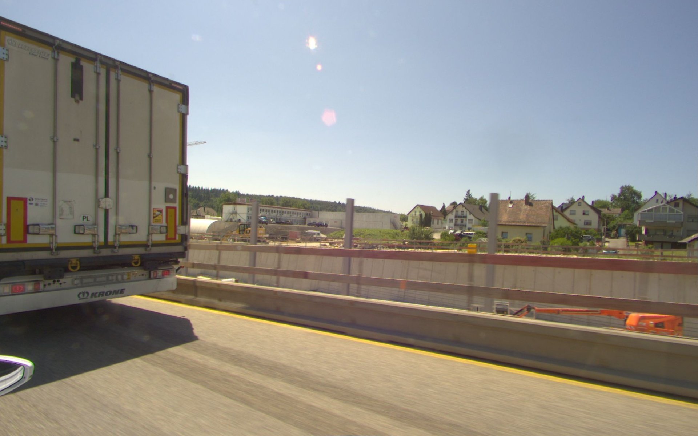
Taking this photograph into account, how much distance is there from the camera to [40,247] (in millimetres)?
4290

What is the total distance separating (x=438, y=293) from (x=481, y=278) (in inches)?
158

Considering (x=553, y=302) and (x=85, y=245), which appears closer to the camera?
(x=85, y=245)

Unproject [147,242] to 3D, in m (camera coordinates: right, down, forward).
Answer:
(-3.06, 0.27, 5.39)

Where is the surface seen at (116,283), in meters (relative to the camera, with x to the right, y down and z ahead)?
(-3.40, 0.82, 5.20)

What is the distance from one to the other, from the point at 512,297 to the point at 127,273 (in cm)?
2906

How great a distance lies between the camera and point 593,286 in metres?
26.5

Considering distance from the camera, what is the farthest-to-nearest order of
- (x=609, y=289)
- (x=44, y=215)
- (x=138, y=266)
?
(x=609, y=289)
(x=138, y=266)
(x=44, y=215)

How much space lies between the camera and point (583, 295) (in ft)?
87.8

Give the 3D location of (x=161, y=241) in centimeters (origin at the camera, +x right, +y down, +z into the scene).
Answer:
(-294, 26, 559)

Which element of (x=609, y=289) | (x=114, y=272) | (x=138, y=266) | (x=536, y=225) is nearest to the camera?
(x=138, y=266)

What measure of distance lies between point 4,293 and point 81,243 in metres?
0.91

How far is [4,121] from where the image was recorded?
4023 mm

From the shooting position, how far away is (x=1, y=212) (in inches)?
158

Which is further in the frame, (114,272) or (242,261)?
(242,261)

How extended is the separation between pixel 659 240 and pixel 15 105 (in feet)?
303

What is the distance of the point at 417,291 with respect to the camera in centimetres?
3356

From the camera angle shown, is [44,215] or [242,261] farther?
[242,261]

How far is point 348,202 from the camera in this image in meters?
13.1

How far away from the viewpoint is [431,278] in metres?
33.2

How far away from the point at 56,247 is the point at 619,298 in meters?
31.6

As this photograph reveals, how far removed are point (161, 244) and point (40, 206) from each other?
5.24 feet

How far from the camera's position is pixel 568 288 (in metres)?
27.4
